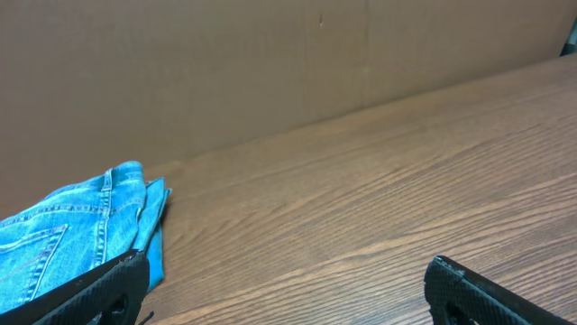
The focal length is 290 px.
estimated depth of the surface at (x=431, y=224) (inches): 13.2
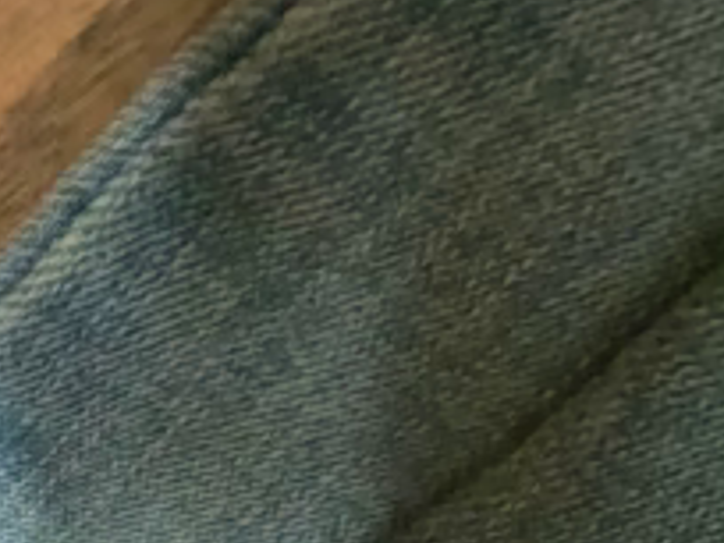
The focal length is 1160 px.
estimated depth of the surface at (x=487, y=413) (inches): 3.4
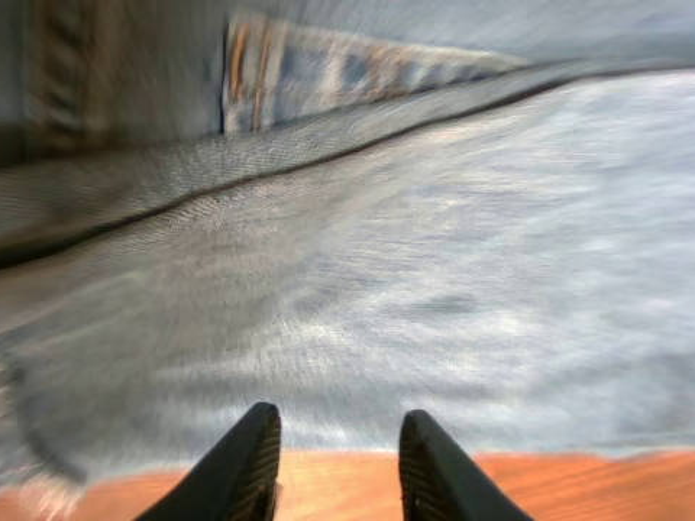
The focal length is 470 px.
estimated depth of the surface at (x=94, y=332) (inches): 6.5
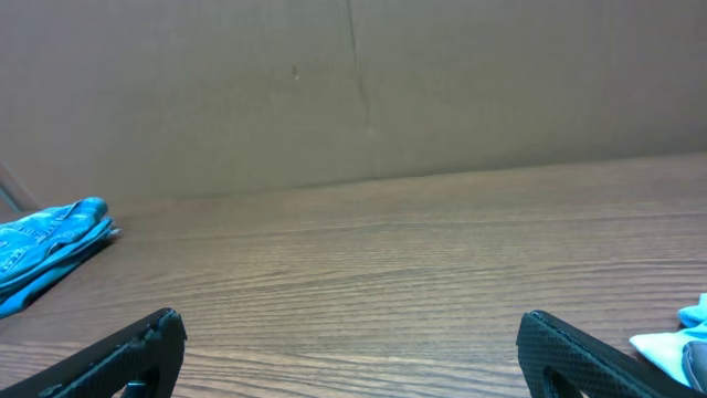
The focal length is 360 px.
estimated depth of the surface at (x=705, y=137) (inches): 20.9
